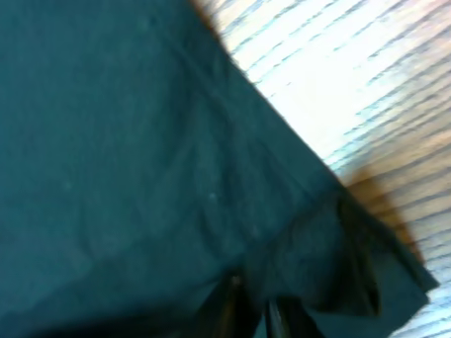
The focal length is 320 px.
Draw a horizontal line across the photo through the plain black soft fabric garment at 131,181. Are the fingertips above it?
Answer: no
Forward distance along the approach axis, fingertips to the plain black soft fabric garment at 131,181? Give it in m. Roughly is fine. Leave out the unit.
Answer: 0.10
